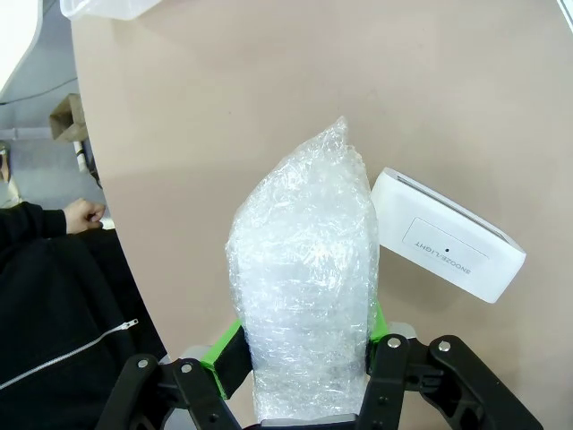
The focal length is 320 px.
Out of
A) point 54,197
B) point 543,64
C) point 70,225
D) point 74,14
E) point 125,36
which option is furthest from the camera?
point 54,197

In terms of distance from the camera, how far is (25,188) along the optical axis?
2034 mm

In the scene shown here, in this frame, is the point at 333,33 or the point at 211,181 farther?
the point at 211,181

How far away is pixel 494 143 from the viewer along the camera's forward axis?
24.3 cm

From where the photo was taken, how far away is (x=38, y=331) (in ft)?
1.145

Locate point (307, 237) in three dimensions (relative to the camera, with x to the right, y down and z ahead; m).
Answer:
(0.007, 0.006, 0.108)

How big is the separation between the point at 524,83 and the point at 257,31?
26.6cm

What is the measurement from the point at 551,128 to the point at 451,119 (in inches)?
4.12

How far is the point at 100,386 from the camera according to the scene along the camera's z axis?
1.344 feet

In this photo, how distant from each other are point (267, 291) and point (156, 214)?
0.304m

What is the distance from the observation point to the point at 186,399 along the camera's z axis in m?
0.087

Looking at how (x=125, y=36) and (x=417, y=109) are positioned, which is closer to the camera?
(x=417, y=109)

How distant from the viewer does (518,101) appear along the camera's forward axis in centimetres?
22.6

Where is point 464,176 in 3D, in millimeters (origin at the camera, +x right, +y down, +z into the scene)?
(160, -38, 259)

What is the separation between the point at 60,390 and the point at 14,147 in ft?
9.373

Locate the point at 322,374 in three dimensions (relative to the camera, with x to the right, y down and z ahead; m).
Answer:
(0.015, 0.062, 0.119)

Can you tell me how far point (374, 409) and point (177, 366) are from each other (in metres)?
0.069

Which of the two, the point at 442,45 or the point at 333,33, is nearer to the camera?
the point at 442,45

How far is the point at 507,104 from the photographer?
23.1cm

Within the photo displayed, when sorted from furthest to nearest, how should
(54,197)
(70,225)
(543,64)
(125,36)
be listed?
(54,197)
(70,225)
(125,36)
(543,64)

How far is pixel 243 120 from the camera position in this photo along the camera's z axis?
31.5 cm

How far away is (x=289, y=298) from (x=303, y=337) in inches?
0.67

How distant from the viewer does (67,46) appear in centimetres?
143.1
